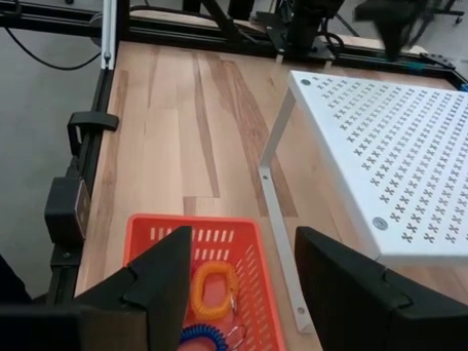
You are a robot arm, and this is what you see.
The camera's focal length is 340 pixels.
(1) How much higher or lower than the tool line is the orange tray @ (227, 241), as seen by the wrist camera?
A: down 4.0 in
B: up 4.0 in
Solution: A
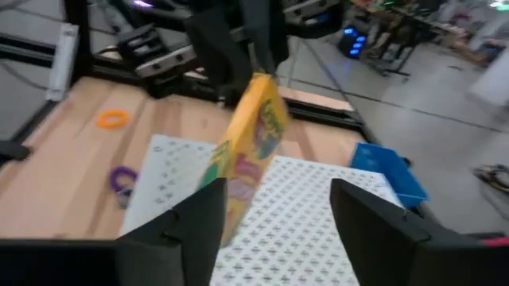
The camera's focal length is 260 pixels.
(2) How much higher or lower than the tool line is the yellow-and-green crayon box @ (241, 159), as seen by the wrist camera?
Solution: up 0.1 in
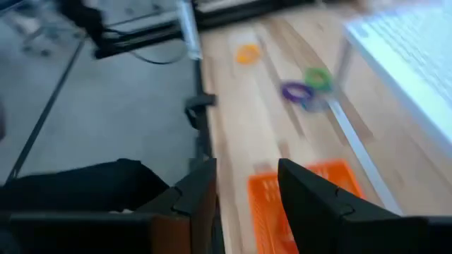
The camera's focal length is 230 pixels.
(3) How much higher or lower than the tool line is the orange tray @ (275, 242), as seen by the wrist camera?
A: up 6.3 in
B: down 6.3 in
Solution: B
